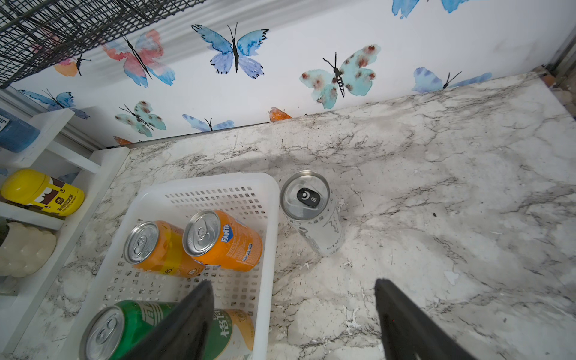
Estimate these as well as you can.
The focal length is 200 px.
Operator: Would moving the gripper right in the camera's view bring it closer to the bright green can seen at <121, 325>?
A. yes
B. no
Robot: B.
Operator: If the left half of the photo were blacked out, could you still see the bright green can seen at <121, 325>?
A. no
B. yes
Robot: A.
